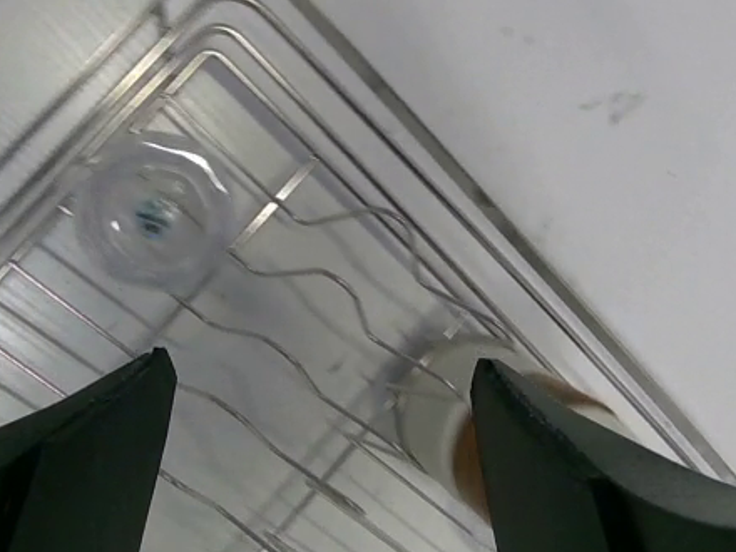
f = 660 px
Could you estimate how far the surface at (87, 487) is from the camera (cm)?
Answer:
10.0 cm
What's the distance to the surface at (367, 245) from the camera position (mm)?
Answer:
330 mm
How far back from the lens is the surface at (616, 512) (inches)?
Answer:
2.9 in
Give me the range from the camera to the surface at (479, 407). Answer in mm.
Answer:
145 mm
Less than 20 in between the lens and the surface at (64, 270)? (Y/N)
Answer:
Y
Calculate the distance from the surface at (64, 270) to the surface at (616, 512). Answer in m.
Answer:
0.263 m
